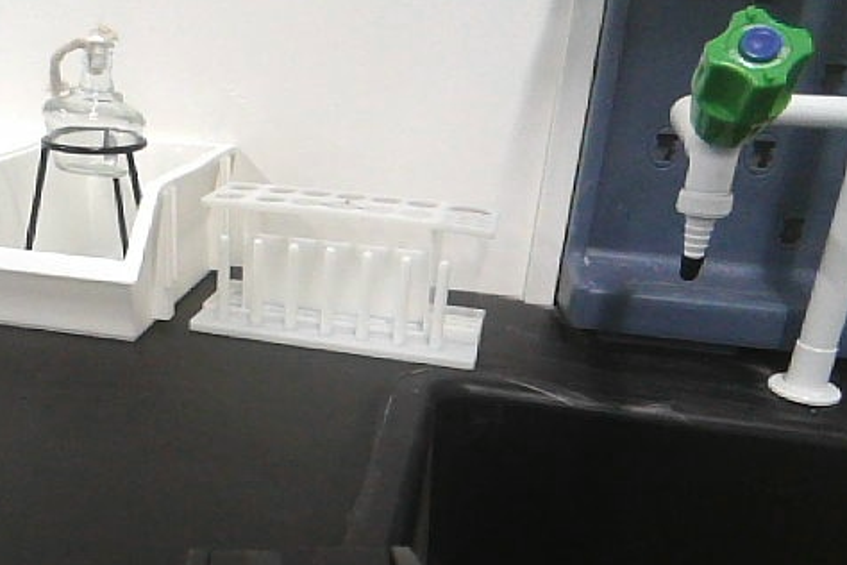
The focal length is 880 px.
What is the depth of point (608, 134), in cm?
69.3
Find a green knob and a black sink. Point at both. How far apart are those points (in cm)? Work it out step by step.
Green knob: at (746, 61), depth ≈ 43.9 cm
Black sink: at (656, 537), depth ≈ 65.9 cm
Offset in the image plane ≈ 27.7 cm
Depth offset = 65.9 − 43.9 = 22.0 cm
Distance = √(offset in the image plane² + depth offset²) = √(27.7² + 22.0²) = 35.4 cm
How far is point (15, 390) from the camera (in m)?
0.56
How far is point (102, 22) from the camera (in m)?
0.78
